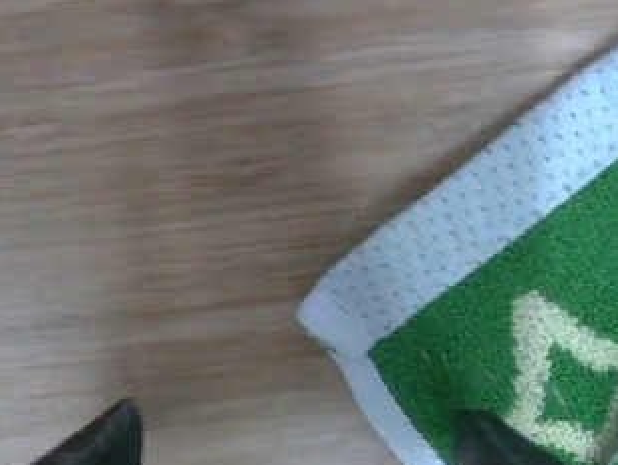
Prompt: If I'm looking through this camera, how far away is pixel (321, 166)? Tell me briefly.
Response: Roughly 5.5 in from the viewpoint.

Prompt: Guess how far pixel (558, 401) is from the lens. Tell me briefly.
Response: Its depth is about 6.1 in.

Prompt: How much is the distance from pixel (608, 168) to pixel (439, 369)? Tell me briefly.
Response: roughly 1.9 in

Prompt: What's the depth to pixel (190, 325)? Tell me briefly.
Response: Depth: 5.7 in.

